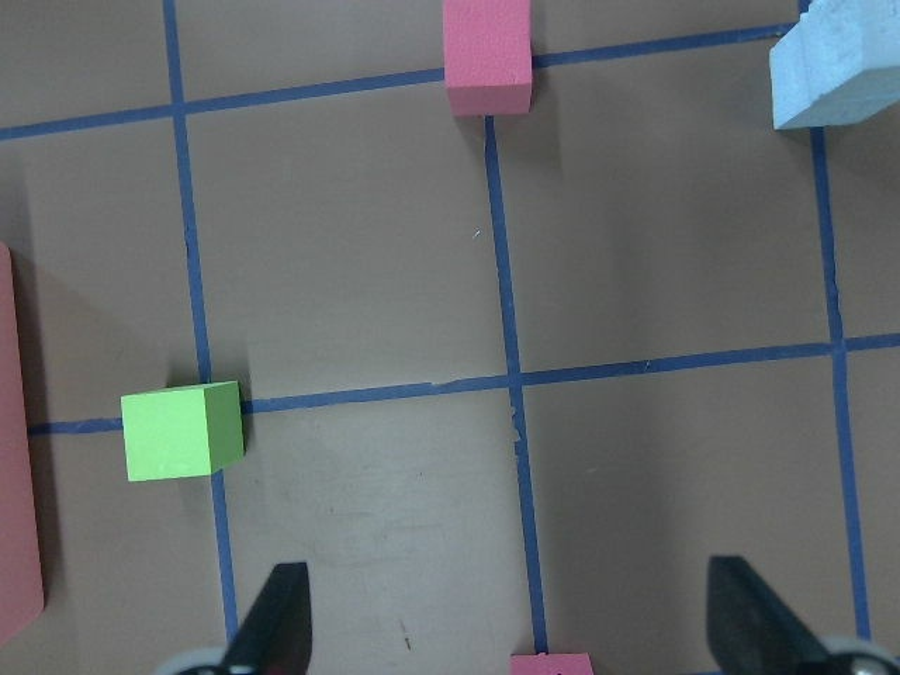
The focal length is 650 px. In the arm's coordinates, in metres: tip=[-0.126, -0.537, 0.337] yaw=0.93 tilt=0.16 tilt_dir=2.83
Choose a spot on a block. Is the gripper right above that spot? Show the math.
Block: at (485, 31)
Where the gripper would land: (497, 430)
Gap right in the picture ~ -0.003 m
Gap up in the picture ~ 0.273 m
Picture right, in the arm's axes = (cos(yaw), sin(yaw)) = (cos(0.93), sin(0.93)) = (0.598, 0.802)
Picture up, in the arm's axes = (-sin(yaw), cos(yaw)) = (-0.802, 0.598)
Move = gap right * picture right + gap up * picture up = -0.003 * (0.598, 0.802) + 0.273 * (-0.802, 0.598) = (-0.221, 0.161) m
Goal = tip + move = (-0.126, -0.537) + (-0.221, 0.161) = (-0.347, -0.376) m
Length of the move = sqrt((-0.221)**2 + 0.161**2) = 0.273 m
Lined up (within 0.02 m)? 0.273 >= 0.02, so no
